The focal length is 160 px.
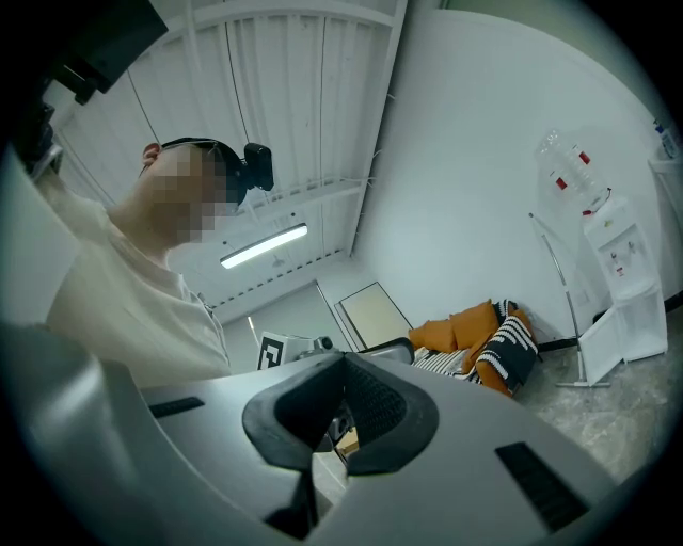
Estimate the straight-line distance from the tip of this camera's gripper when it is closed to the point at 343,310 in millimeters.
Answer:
3062

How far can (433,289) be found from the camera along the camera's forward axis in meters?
1.897

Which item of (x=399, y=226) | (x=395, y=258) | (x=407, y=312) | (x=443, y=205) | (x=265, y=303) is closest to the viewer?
(x=443, y=205)

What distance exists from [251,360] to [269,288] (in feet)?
5.103

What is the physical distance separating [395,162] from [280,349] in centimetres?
207.0

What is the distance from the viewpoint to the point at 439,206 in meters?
1.370

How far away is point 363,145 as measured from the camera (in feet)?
5.309

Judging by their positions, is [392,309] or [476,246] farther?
[392,309]

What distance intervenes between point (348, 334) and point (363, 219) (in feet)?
7.017

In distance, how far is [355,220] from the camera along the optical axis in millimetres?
2717

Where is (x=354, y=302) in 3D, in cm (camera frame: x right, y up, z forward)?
(22.6, -54.9, 314.4)

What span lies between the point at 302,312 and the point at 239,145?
299.8 centimetres

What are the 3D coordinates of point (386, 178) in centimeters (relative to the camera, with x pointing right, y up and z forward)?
(54.7, 121.2, 181.2)

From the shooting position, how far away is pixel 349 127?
1.424 m

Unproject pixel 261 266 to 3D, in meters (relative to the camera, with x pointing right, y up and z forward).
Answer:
(-1.479, 0.157, 2.734)

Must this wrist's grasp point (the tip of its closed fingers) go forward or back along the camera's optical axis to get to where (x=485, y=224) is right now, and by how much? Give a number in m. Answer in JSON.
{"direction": "forward", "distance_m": 0.926}

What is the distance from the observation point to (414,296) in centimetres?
234.3

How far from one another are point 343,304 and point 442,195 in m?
2.464

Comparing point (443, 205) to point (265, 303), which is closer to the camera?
point (443, 205)

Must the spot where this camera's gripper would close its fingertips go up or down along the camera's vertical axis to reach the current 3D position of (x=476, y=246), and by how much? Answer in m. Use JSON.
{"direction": "up", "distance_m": 0.301}

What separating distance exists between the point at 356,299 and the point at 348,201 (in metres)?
1.837

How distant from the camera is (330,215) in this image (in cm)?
255.4

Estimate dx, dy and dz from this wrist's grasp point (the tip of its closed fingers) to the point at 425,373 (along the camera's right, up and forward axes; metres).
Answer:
(0.051, 0.000, -0.033)

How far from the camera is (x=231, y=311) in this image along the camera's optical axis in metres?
3.001

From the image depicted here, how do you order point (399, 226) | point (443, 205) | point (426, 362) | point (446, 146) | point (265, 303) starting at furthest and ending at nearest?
point (265, 303) > point (399, 226) > point (426, 362) > point (443, 205) > point (446, 146)

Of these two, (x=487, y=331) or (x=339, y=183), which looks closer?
(x=487, y=331)

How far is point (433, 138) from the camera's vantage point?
1.049 m
